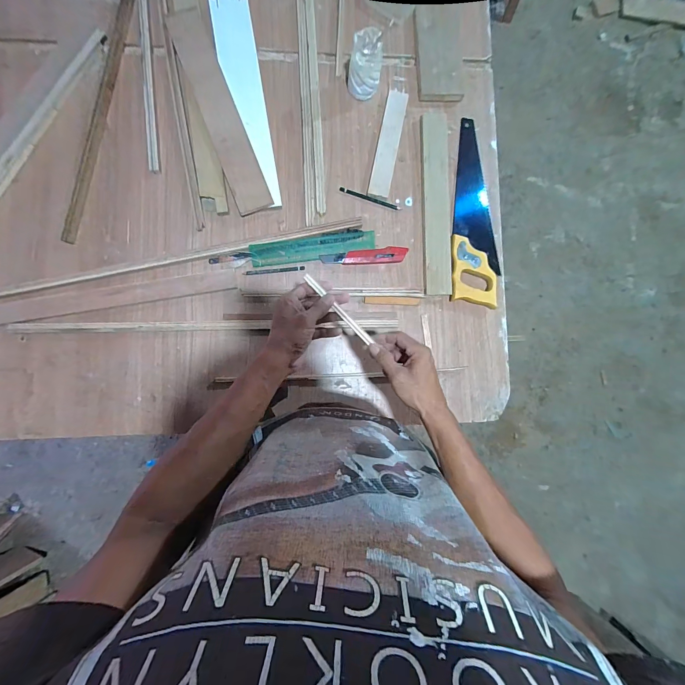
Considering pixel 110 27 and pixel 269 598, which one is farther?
pixel 110 27

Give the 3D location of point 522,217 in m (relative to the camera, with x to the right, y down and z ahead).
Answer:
(0.813, -0.563, 1.478)

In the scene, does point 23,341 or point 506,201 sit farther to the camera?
point 506,201

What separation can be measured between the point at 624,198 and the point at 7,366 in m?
2.243

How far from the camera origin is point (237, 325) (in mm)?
665

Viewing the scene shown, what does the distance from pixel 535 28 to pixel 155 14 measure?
1.761m

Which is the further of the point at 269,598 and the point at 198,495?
the point at 198,495

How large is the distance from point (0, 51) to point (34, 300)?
1.633 ft

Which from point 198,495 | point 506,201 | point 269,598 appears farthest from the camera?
point 506,201

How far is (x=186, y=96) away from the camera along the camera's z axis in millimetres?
657

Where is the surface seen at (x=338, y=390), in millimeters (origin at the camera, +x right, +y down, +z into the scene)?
(-8, 98, 665)

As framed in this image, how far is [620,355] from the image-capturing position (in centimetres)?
148.5

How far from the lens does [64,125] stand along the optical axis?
2.118ft

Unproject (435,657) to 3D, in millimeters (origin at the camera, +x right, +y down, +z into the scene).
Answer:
(47, 157, 164)

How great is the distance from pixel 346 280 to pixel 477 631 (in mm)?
581

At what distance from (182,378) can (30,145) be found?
1.768ft

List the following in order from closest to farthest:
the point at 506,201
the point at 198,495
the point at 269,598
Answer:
the point at 269,598
the point at 198,495
the point at 506,201

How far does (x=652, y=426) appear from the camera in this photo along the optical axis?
1.485 metres

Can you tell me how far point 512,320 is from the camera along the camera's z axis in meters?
1.524

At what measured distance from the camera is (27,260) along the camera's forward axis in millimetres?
637

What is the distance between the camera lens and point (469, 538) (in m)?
0.242

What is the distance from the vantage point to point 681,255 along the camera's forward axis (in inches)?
59.07

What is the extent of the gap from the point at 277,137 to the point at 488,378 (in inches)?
26.22
